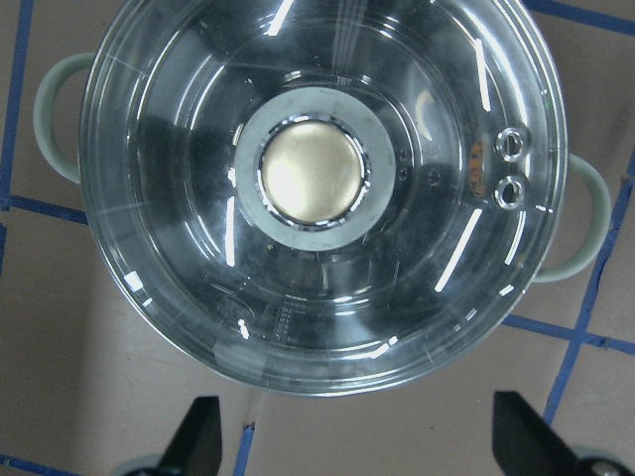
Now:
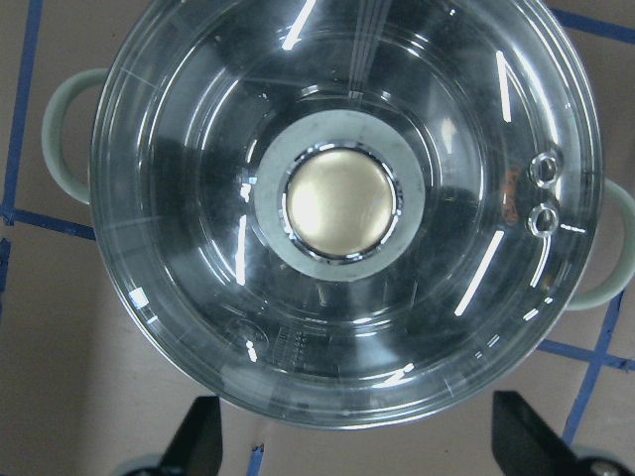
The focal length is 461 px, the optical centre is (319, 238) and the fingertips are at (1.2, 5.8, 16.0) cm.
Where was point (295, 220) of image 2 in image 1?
[270, 190]
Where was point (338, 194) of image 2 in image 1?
[309, 163]
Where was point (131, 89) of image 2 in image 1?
[117, 73]
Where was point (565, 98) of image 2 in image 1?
[532, 78]
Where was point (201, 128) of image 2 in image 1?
[190, 111]
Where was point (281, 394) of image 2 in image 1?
[271, 366]
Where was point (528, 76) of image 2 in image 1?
[497, 57]
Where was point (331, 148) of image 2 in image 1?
[304, 120]
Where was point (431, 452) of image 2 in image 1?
[417, 429]
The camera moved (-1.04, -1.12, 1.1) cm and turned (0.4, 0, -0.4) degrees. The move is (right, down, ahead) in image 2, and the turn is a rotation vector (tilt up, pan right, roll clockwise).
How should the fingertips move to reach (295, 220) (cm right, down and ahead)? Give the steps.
In image 1: (270, 190)
Lens distortion: small
Without the rotation = (270, 190) rotated by (-0.4, 0, 0.4) degrees = (270, 193)
Parallax in y = 193 - 220 = -27 px
Pixels from centre = 193 - 238 = -45 px
Depth = (focal length × move down - pixels from centre × move ahead) / parallax = (461 × (-1.12) - (-45) × 1.1) / (-27) = (-516.32 - (-49.5)) / (-27) = -466.82 / (-27) = 17.3 cm
Right of the camera = (x - centre x) × depth / focal length = (295 - 319) × 17.3 / 461 = -0.9 cm
Down from the camera = (y - centre y) × depth / focal length = (220 - 238) × 17.3 / 461 = -0.7 cm
Offset = (right, down, depth) - fingertips = (-0.9, -0.7, 17.3) - (1.2, 5.8, 16.0) = (-2.1, -6.5, 1.3) cm
Between the fingers? no
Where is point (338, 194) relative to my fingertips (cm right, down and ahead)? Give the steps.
In image 1: (309, 163)
Lens distortion: small
Without the rotation = (309, 163) rotated by (-0.4, 0, 0.4) degrees = (310, 166)
Parallax in x = 310 - 338 = -28 px
Pixels from centre = 310 - 319 = -9 px
Depth = (focal length × move right - pixels from centre × move ahead) / parallax = (461 × (-1.04) - (-9) × 1.1) / (-28) = (-479.44 - (-9.9)) / (-28) = -469.54 / (-28) = 16.8 cm
Right of the camera = (x - centre x) × depth / focal length = (338 - 319) × 16.8 / 461 = 0.7 cm
Down from the camera = (y - centre y) × depth / focal length = (194 - 238) × 16.8 / 461 = -1.6 cm
Offset = (right, down, depth) - fingertips = (0.7, -1.6, 16.8) - (1.2, 5.8, 16.0) = (-0.5, -7.4, 0.8) cm
Between the fingers? no
